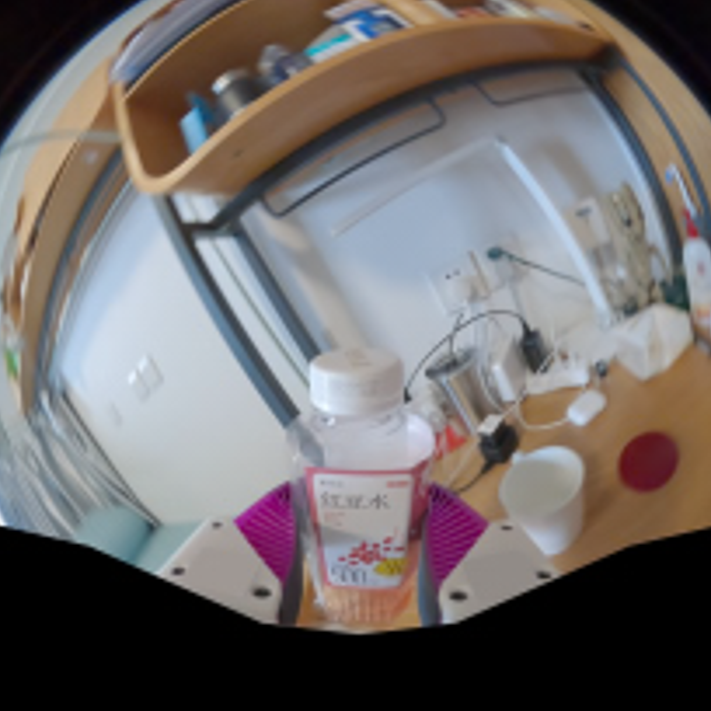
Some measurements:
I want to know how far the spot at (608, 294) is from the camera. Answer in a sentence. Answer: The camera sees the spot at (608, 294) at a depth of 40.8cm.
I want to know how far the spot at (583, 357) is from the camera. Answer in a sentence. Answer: The camera sees the spot at (583, 357) at a depth of 38.2cm.
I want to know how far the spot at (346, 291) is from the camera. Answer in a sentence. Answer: The camera sees the spot at (346, 291) at a depth of 53.7cm.
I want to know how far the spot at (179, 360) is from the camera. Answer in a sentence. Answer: The camera sees the spot at (179, 360) at a depth of 69.1cm.
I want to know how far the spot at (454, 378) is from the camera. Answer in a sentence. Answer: The camera sees the spot at (454, 378) at a depth of 39.9cm.
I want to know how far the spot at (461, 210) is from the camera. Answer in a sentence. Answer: The camera sees the spot at (461, 210) at a depth of 45.0cm.
